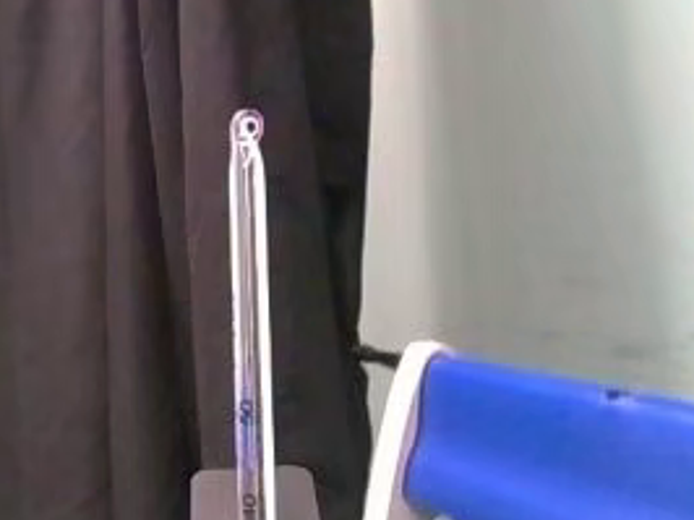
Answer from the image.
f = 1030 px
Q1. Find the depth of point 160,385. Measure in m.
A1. I'd estimate 0.996 m.

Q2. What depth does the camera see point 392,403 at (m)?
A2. That's 0.532 m.

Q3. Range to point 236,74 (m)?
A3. Its depth is about 0.894 m.

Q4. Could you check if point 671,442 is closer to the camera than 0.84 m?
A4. Yes.

